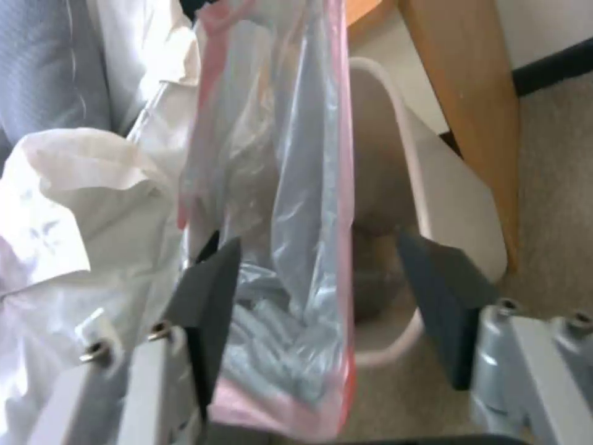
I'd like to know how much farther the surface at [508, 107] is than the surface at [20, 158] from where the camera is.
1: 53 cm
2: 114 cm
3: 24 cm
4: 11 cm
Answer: 3: 24 cm
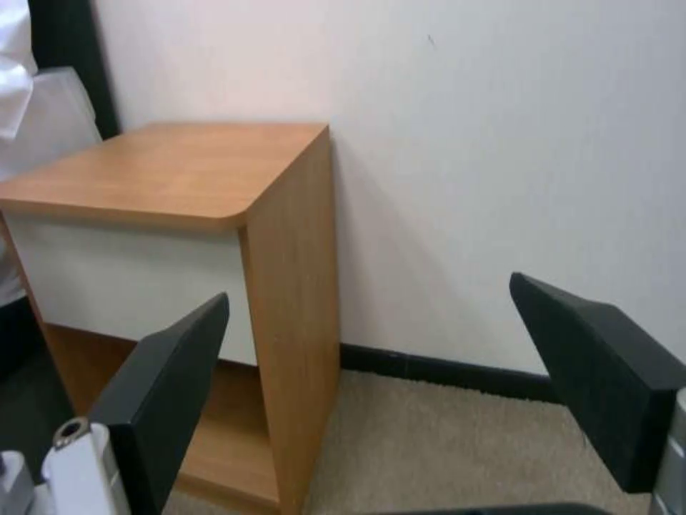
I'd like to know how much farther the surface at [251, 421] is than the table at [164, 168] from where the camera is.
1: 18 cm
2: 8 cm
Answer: 1: 18 cm
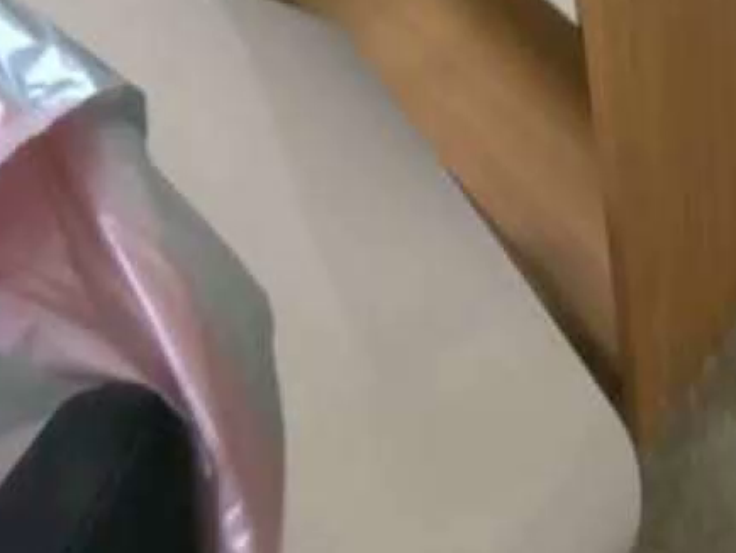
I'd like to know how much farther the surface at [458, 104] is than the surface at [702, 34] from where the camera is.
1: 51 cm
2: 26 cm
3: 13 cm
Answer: 2: 26 cm
